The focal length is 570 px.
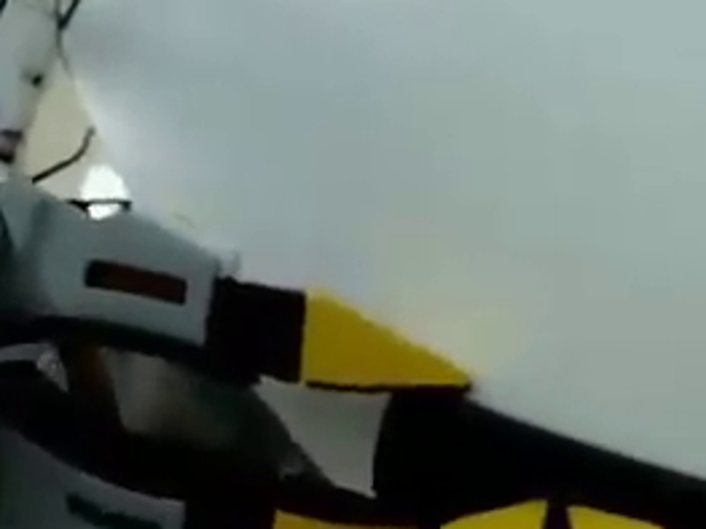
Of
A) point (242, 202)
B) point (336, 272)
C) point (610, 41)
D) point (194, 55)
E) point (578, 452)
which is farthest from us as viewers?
point (194, 55)

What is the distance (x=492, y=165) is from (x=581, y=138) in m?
0.029

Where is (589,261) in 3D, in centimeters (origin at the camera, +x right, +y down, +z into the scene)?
(6.1, 0.0, 14.0)

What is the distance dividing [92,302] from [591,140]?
138mm

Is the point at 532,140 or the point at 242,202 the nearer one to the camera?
the point at 532,140

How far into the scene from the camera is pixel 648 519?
104 mm

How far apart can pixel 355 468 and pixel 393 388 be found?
0.051 meters

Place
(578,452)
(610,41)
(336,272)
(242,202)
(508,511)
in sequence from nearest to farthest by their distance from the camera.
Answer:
(508,511)
(578,452)
(610,41)
(336,272)
(242,202)

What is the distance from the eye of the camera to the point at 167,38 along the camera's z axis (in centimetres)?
35.3

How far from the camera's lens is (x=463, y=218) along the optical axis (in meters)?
0.169

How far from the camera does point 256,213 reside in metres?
0.237

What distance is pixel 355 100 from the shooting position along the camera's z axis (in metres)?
0.212

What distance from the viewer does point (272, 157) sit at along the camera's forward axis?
0.780ft

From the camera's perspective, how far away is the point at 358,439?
0.179 metres

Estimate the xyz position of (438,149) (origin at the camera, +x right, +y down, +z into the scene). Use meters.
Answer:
(0.027, -0.037, 0.180)

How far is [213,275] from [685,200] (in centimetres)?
11.8

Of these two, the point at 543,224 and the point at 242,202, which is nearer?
the point at 543,224

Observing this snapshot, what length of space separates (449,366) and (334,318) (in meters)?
0.035

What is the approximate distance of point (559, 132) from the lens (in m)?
0.153

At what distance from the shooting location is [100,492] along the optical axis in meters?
0.128

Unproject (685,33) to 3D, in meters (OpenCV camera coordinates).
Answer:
(0.090, -0.067, 0.131)

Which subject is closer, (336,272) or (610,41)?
(610,41)

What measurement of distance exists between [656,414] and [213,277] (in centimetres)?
11.1
